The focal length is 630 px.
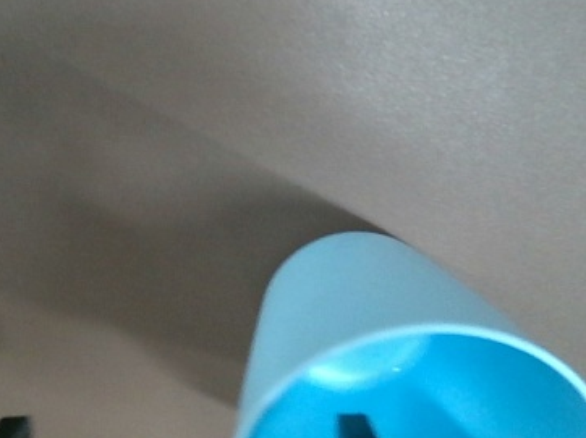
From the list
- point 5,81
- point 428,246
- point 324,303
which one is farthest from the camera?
point 428,246

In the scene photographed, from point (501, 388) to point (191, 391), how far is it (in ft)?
0.326

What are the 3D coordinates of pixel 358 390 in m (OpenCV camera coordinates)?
(0.020, 0.054, 0.201)

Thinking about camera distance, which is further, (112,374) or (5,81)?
(112,374)

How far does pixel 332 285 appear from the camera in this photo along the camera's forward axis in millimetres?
151

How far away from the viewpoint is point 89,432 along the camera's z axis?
0.700 ft

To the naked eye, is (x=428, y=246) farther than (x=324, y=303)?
Yes

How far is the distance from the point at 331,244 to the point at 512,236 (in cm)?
5.8

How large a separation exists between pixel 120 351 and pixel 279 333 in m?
0.085

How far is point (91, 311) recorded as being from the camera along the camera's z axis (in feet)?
0.653

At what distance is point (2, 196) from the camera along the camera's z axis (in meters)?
0.184

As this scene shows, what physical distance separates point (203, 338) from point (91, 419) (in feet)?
0.166

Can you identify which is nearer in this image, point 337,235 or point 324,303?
point 324,303

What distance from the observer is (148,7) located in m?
0.170

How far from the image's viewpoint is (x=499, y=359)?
16.6cm

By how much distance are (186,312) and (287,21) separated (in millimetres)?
96

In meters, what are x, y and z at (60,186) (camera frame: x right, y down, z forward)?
(-0.071, -0.010, 0.185)

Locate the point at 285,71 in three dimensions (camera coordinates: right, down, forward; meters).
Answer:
(-0.002, -0.042, 0.179)

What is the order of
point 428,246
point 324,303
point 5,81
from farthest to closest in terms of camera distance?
point 428,246
point 5,81
point 324,303

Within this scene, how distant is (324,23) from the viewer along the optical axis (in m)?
0.176

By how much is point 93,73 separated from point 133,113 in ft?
0.053

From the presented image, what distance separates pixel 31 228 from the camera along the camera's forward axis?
0.618 feet

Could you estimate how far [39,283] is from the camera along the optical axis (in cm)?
19.5
